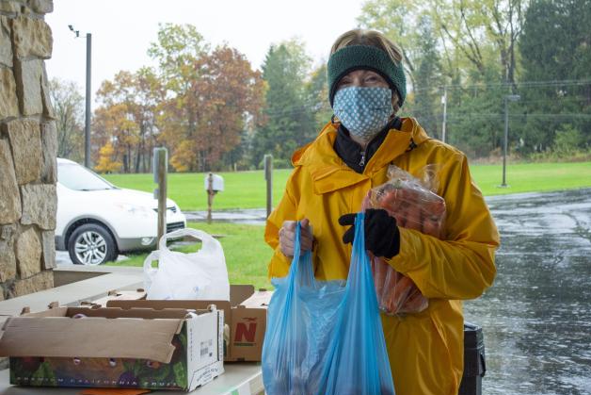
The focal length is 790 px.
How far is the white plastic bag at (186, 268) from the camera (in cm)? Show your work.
Opposite edges: (143, 264), (226, 264)
Real span ≈ 32.5 cm
Span in the image = 226 - 143 = 83 px
Depth = focal length * real span / span in the image = 790 * 32.5 / 83 = 309.3 cm
